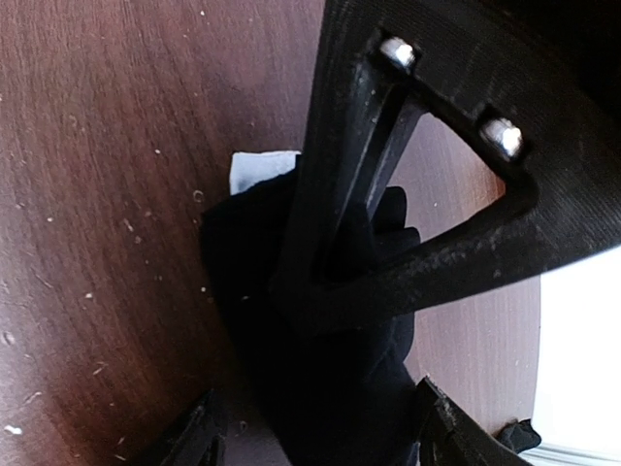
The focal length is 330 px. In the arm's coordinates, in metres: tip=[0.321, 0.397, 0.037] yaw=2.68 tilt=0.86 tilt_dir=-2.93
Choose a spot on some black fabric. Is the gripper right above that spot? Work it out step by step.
Black fabric: pixel (333, 393)
Where the gripper would land: (320, 407)
Error right in the image ≈ -0.004 m
Error up in the image ≈ 0.008 m
Image right, in the arm's axes = (cos(yaw), sin(yaw)) = (cos(2.68), sin(2.68)) = (-0.895, 0.445)
Image up, in the arm's axes = (-sin(yaw), cos(yaw)) = (-0.445, -0.895)
Move = error right × image right + error up × image up = -0.004 × (-0.895, 0.445) + 0.008 × (-0.445, -0.895) = (0.000, -0.009) m
Goal = tip + move = (0.321, 0.397) + (0.000, -0.009) = (0.321, 0.388) m
Distance to move = √(0.000² + (-0.009)²) = 0.009 m
Lined up (within 0.02 m)? 0.009 < 0.02, so yes
